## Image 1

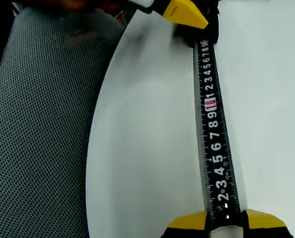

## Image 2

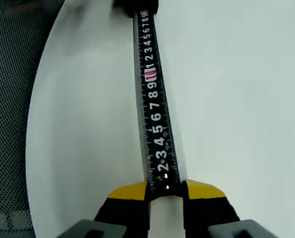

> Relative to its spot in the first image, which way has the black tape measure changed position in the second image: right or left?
Left
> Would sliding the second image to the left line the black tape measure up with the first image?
No
